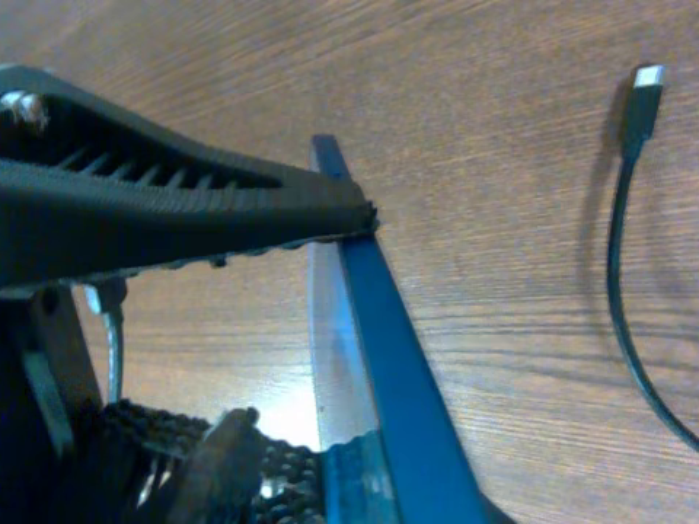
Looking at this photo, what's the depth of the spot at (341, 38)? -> Its depth is about 243 mm.
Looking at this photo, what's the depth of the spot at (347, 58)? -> Its depth is about 242 mm.
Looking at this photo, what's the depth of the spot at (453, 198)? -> Its depth is about 222 mm.
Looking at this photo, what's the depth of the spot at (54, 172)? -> Its depth is about 62 mm.
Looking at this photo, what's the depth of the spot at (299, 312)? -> Its depth is about 283 mm.
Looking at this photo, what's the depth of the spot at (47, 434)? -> Its depth is about 113 mm.
